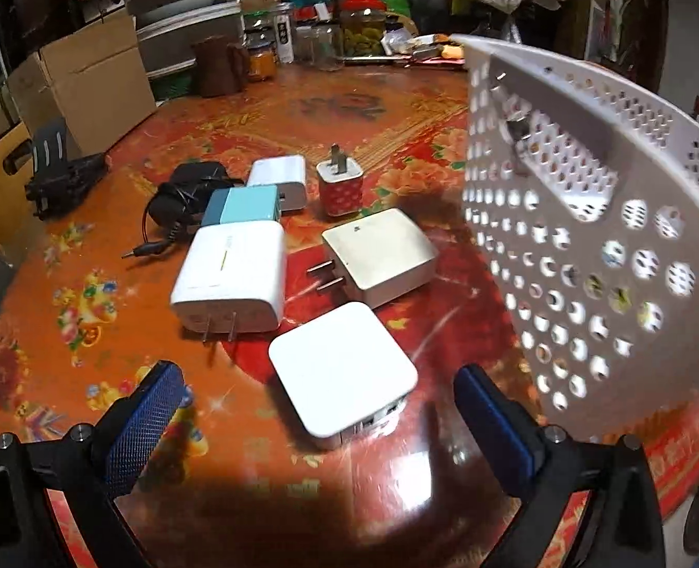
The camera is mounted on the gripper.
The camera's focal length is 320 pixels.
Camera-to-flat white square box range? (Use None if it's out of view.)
The flat white square box sits about 114 millimetres away.
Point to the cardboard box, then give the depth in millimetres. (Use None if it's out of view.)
87,83, 262 millimetres
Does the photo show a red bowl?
Nope
